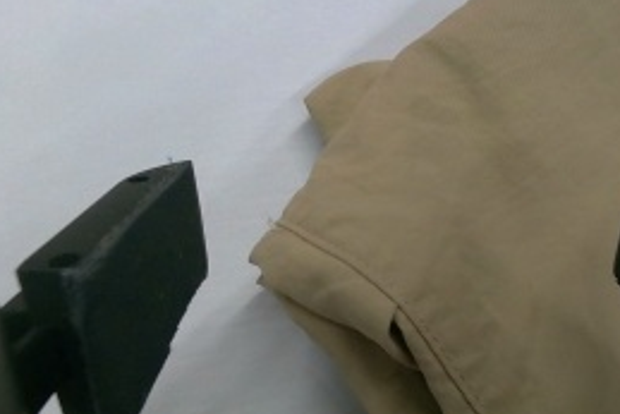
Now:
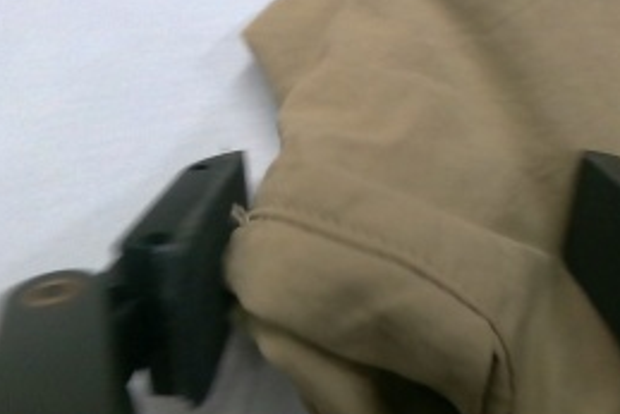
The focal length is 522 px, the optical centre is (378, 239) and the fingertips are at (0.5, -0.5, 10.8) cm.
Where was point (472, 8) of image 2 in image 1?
[465, 65]
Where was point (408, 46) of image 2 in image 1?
[421, 98]
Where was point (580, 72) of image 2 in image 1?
[544, 118]
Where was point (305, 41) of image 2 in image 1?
[348, 100]
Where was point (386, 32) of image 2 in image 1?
[407, 89]
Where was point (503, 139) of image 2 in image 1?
[493, 171]
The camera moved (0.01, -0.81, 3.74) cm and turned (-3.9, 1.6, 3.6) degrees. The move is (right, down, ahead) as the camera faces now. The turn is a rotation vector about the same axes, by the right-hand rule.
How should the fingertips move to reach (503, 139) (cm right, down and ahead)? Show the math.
Match in image 1: (493, 171)
Lens distortion: small
With the camera's turn undone = (493, 171) rotated by (3.9, -1.6, -3.6) degrees = (473, 128)
Shift in x = 473 - 503 = -30 px
Pixels from centre = 473 - 378 = 95 px
Depth = (focal length · move right - pixels from centre · move ahead) / shift = (522 · 0.01 - 95 · 3.74) / (-30) = (5.22 - 355.3) / (-30) = -350.08 / (-30) = 11.7 cm
Right of the camera = (x - centre x) · depth / focal length = (503 - 378) · 11.7 / 522 = 2.8 cm
Down from the camera = (y - centre y) · depth / focal length = (139 - 239) · 11.7 / 522 = -2.2 cm
From the fingertips = (right, down, depth) - fingertips = (2.8, -2.2, 11.7) - (0.5, -0.5, 10.8) = (2.3, -1.7, 0.9) cm
Between the fingers? maybe
